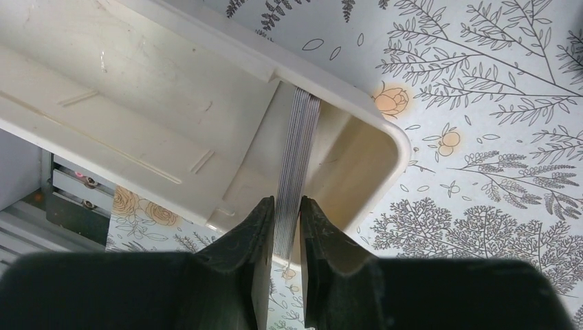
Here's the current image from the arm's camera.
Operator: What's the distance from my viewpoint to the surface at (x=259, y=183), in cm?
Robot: Estimated at 19.5 centimeters.
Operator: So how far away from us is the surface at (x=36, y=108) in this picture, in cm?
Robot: Roughly 16.1 centimeters.
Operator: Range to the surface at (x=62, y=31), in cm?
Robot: I'd say 17.7 centimeters.
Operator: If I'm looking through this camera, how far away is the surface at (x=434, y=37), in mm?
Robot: Roughly 154 millimeters.
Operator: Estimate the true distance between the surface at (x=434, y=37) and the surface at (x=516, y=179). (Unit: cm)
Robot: About 10.5 centimeters.
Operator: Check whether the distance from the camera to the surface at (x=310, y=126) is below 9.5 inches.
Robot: Yes
